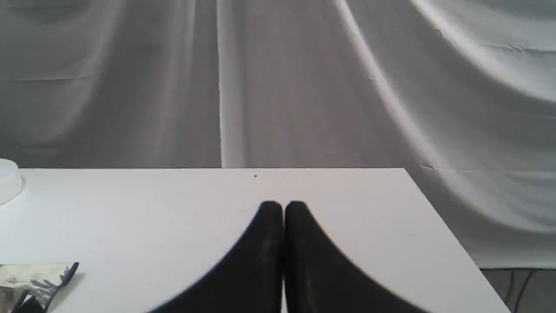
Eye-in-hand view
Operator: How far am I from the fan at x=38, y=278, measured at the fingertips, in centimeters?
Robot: 42.3cm.
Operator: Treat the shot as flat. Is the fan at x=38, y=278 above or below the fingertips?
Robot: Below.
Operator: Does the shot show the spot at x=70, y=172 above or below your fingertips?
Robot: Above.
